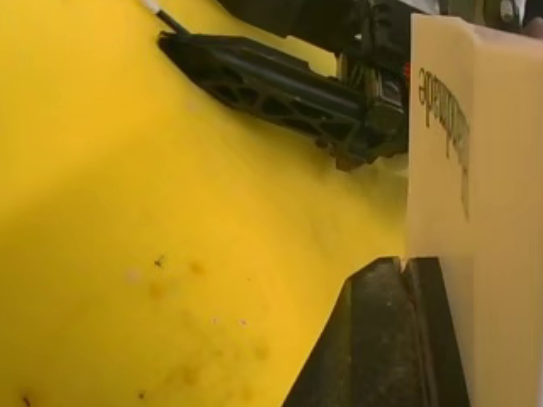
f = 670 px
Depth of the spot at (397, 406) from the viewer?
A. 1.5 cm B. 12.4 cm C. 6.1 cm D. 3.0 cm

C

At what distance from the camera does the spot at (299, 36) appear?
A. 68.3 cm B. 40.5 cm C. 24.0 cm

C

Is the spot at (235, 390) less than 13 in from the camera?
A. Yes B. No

A

